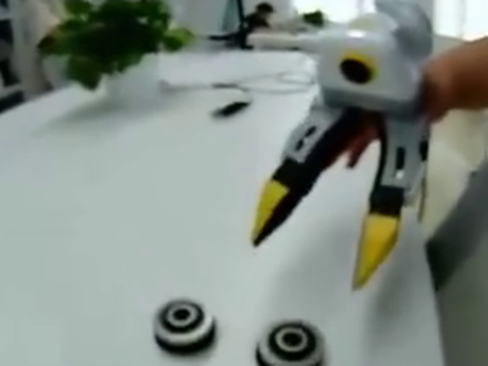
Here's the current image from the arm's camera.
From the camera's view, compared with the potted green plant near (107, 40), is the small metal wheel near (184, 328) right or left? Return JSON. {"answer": "right"}
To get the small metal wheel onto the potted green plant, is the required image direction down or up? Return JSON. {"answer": "up"}
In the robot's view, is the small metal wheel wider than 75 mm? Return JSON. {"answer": false}
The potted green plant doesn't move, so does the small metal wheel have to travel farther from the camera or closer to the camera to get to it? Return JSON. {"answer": "farther"}
